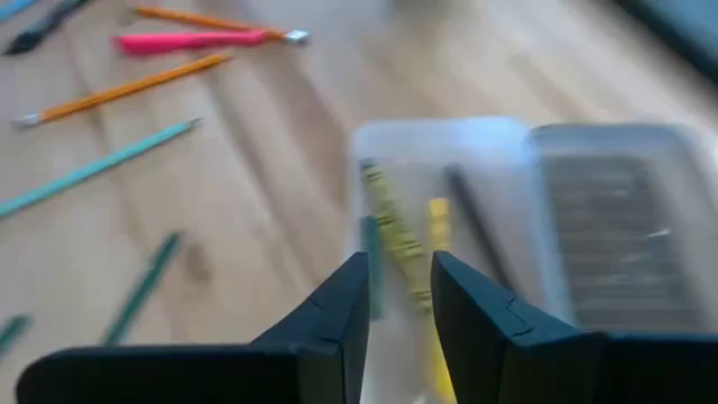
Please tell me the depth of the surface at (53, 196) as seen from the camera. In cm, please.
29 cm
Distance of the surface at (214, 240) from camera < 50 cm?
Yep
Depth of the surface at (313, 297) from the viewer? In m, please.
0.08 m
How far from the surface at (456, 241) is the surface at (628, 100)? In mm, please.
222 mm
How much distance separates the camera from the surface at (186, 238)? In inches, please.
11 in
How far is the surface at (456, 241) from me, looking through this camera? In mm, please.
274 mm
